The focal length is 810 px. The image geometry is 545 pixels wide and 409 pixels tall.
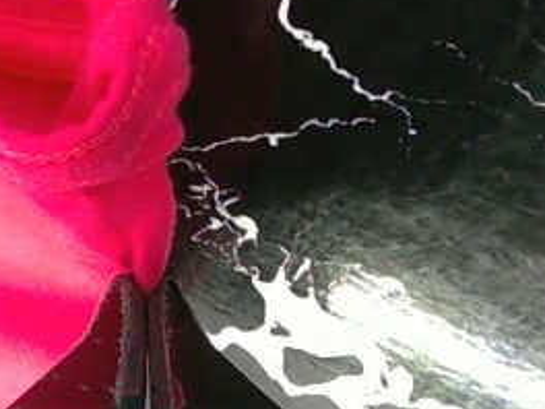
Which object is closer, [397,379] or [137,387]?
[137,387]

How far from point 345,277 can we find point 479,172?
0.108 ft

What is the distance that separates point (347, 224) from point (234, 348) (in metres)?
0.04

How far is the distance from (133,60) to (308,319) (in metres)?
0.06

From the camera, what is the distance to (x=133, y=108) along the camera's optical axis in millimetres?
133

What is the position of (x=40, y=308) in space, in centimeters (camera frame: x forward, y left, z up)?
(17.3, 5.1, -2.3)

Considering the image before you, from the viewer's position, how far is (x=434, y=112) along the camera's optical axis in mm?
129

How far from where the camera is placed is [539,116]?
0.408 feet

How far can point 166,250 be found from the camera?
0.16m

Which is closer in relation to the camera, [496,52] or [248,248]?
[496,52]

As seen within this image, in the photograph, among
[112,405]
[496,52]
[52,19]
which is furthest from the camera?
[52,19]

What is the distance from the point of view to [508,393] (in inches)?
6.01

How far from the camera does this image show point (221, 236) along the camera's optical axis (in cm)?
15.7

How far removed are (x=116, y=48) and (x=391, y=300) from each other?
0.07 m

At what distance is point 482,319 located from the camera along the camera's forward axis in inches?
5.76

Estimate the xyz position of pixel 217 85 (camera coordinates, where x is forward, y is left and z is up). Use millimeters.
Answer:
(140, 10, 21)

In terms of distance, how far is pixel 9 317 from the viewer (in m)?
0.18

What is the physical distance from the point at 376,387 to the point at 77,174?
0.07 metres

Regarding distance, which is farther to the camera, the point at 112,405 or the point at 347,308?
the point at 347,308

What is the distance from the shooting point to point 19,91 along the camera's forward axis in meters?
0.15

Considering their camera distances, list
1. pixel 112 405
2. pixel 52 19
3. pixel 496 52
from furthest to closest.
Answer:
pixel 52 19, pixel 496 52, pixel 112 405

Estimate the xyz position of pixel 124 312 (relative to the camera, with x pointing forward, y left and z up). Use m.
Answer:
(0.121, 0.022, -0.016)
